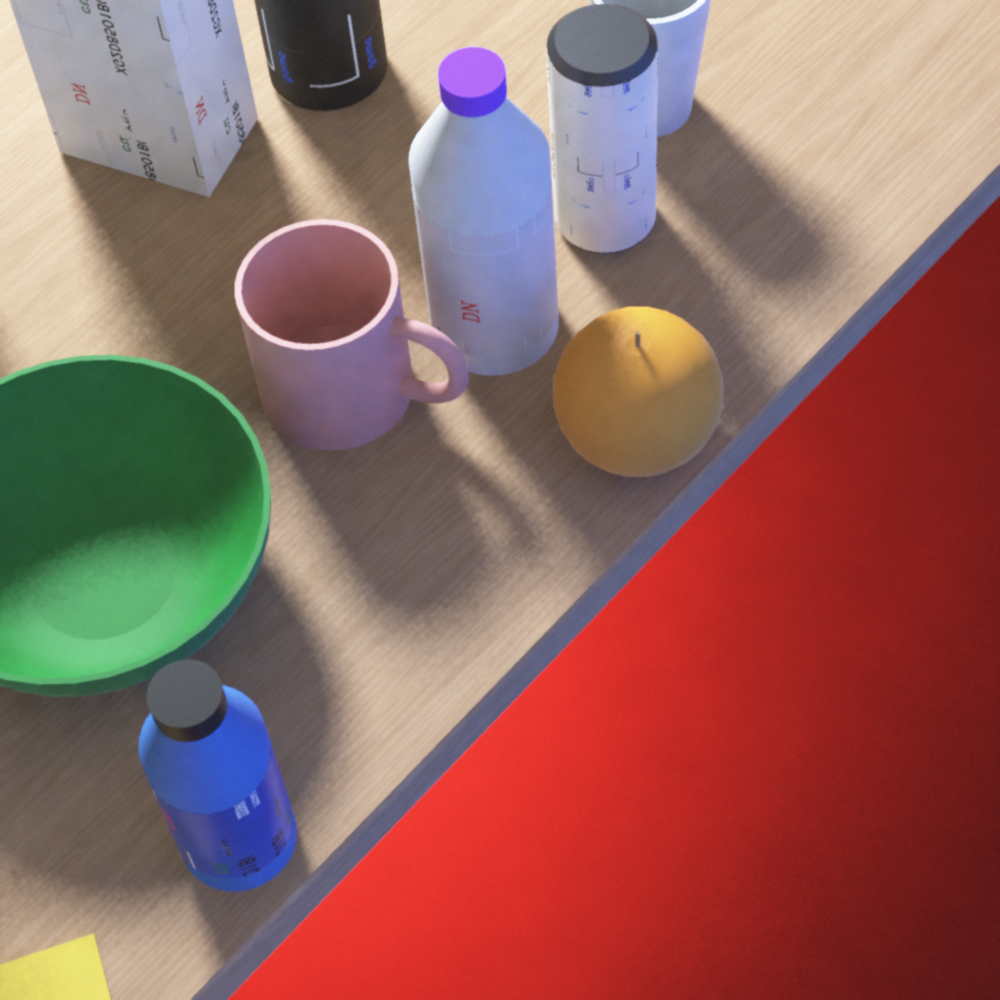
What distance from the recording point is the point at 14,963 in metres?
0.957

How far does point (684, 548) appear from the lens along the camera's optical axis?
1855mm

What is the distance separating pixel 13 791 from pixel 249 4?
19.48 inches

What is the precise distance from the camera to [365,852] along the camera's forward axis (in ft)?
3.296

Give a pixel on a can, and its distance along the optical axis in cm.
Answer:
[603, 126], 106.3 cm

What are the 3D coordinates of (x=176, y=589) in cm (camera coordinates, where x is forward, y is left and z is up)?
(105.1, 15.4, -4.3)

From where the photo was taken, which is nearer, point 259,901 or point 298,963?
point 259,901

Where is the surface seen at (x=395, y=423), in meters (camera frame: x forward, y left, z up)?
(1.100, 0.052, 0.038)

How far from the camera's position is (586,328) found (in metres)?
1.046

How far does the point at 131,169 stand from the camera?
3.914ft

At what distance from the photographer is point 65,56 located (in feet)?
3.711

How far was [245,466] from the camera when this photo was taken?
104.4 centimetres

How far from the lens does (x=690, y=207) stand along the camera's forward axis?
1.164 metres

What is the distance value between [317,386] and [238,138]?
21.3 centimetres

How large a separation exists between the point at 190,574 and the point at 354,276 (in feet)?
0.554

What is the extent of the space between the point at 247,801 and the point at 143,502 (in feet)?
0.725

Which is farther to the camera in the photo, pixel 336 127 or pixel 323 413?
pixel 336 127

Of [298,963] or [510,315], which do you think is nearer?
[510,315]
